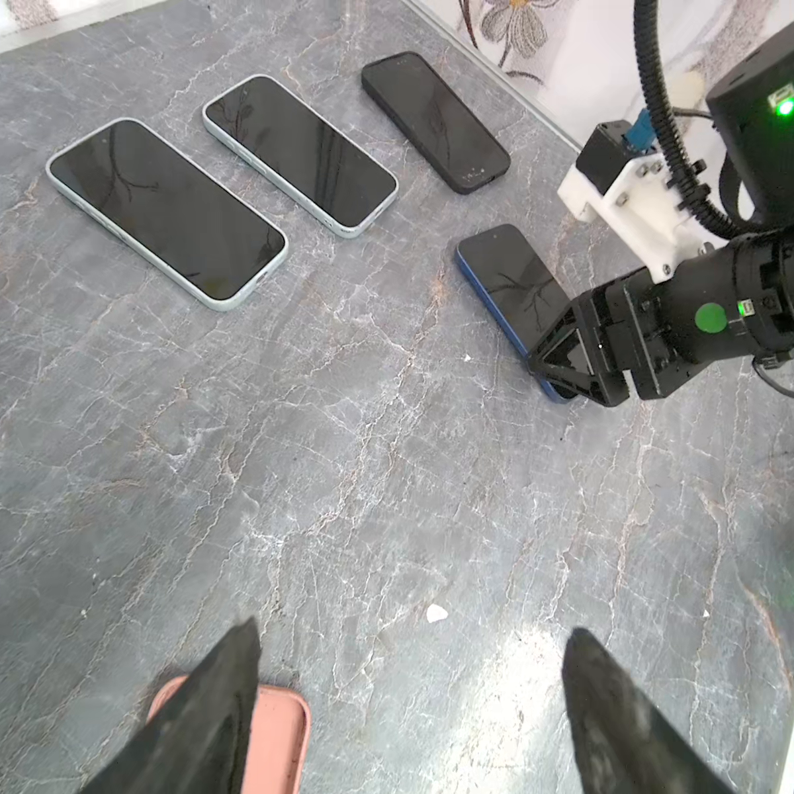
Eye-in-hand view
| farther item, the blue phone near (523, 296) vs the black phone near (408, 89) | black phone |
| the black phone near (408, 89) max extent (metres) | 0.153 |
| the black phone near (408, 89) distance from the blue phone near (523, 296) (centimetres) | 21.9 |
